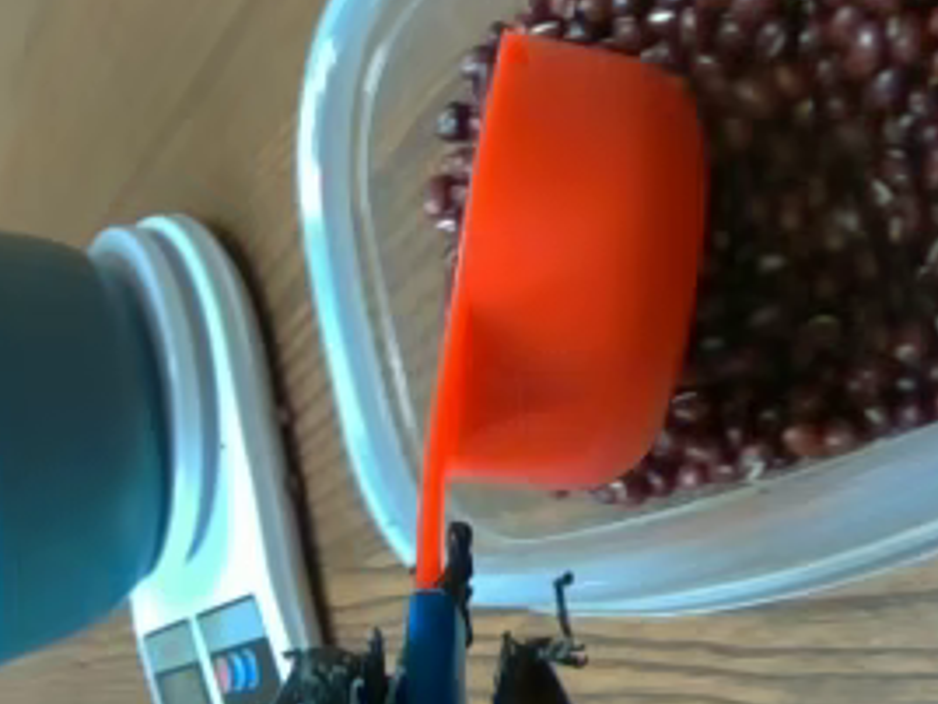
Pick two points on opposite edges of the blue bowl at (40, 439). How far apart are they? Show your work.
True size ≈ 13.9 cm
Edges: (27, 237), (52, 639)
Size in pixels = √((52 − 27)² + (639 − 237)²) = 403 px
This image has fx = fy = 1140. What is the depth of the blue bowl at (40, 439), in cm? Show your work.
Distance = focal length × true size / size in pixels = 1140 × 13.9 / 403 = 39.3 cm
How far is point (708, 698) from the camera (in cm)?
24.1
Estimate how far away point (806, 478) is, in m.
0.132
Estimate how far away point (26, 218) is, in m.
0.746
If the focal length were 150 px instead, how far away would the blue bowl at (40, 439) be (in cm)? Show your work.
Distance = focal length × true size / size in pixels = 150 × 13.9 / 403 = 5.2 cm
